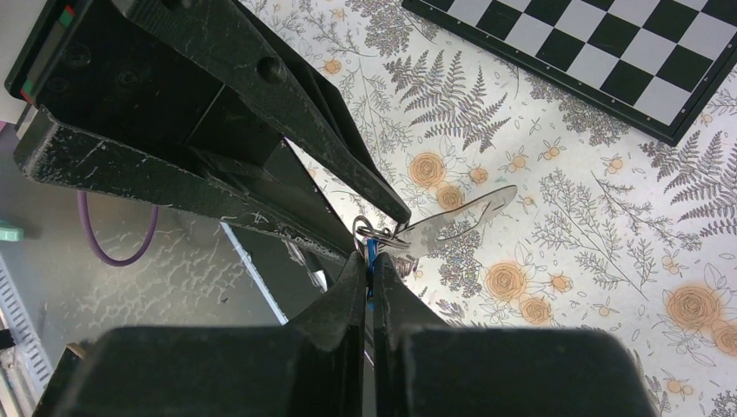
What distance is the point at (x=538, y=370) from the camera at? The range from the camera to the point at (x=538, y=370) is 3.2 cm.
What distance is the point at (x=188, y=198) from the camera at? The range from the camera to the point at (x=188, y=198) is 13.3 cm.
What distance is the point at (x=181, y=292) from the camera at? The range from the camera to the point at (x=181, y=292) is 48.4 cm.
What distance is the point at (x=687, y=359) from the camera at? The range from the camera to the point at (x=687, y=359) is 35.3 cm.
What distance is the point at (x=692, y=53) from the camera at? The range from the camera to the point at (x=692, y=53) is 35.2 cm.
What distance is the point at (x=19, y=97) from the camera at? The range from the camera to the point at (x=19, y=97) is 11.1 cm.
Please report the distance between the lens and the point at (x=418, y=193). The camera is separated from the point at (x=418, y=193) by 42.3 cm.
